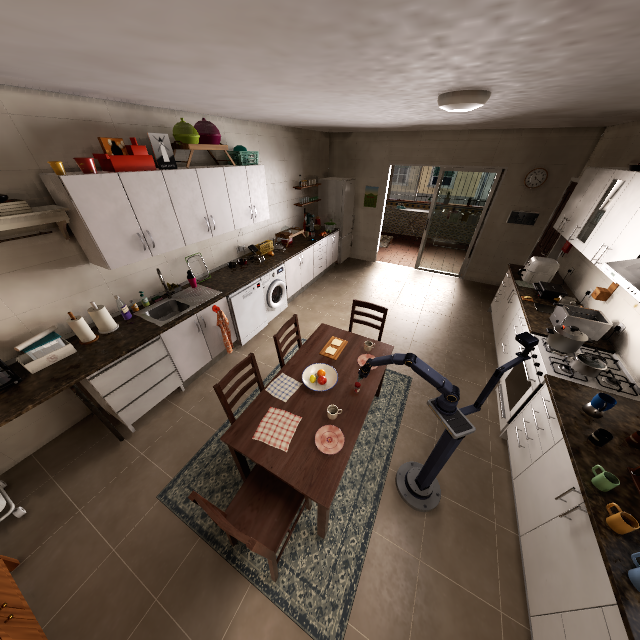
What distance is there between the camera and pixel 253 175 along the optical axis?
3.169 meters

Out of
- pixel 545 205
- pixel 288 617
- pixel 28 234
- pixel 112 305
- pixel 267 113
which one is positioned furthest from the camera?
pixel 545 205

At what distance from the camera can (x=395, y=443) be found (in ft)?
7.596

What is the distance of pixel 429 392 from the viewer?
2812mm

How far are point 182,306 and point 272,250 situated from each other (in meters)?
1.927

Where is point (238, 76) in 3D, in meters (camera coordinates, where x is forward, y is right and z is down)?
(1.327, -0.461, -1.377)

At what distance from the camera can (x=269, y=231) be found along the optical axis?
14.042 ft

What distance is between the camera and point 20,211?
1.625 metres

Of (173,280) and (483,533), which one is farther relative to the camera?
(173,280)

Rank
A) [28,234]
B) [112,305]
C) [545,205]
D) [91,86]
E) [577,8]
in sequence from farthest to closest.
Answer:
[545,205] > [112,305] > [28,234] > [91,86] > [577,8]

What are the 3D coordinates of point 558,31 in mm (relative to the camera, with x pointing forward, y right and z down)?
(800, 813, -984)

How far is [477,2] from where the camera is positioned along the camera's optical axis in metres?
0.652

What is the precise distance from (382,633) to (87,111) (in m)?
4.263

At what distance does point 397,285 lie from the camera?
507.0 cm

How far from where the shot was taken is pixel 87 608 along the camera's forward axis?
146.5 cm

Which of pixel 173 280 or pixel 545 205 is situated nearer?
pixel 173 280

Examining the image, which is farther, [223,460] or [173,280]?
[173,280]

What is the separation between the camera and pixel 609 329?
2.240 metres

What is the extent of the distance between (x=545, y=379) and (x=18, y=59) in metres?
3.708

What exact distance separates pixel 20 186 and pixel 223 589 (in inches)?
124.76

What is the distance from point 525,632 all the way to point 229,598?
1819 millimetres

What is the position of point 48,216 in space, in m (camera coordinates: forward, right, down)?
(1.738, -2.011, -0.767)

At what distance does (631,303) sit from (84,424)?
17.670 feet
